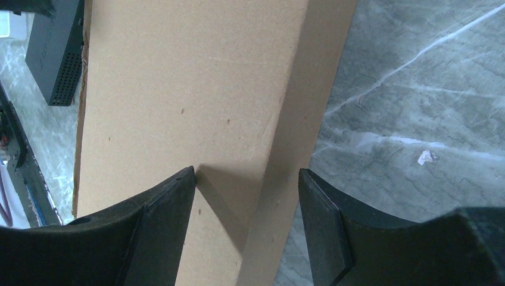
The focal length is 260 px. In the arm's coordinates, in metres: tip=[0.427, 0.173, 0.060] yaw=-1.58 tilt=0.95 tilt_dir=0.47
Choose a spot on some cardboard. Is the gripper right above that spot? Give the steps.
Cardboard: pixel (207, 77)
Going straight down, the gripper lands at: (247, 174)
Offset right in the picture ≈ -0.012 m
Offset up in the picture ≈ 0.054 m
Picture right, in the arm's axes = (cos(yaw), sin(yaw)) = (cos(-1.58), sin(-1.58)) = (-0.009, -1.000)
Picture up, in the arm's axes = (-sin(yaw), cos(yaw)) = (1.000, -0.009)
Move = offset right × picture right + offset up × picture up = -0.012 × (-0.009, -1.000) + 0.054 × (1.000, -0.009) = (0.054, 0.012) m
Goal = tip + move = (0.427, 0.173) + (0.054, 0.012) = (0.481, 0.185) m
Length of the move = √(0.054² + 0.012²) = 0.055 m
Lined up (within 0.02 m)? 0.055 ≥ 0.02, so no
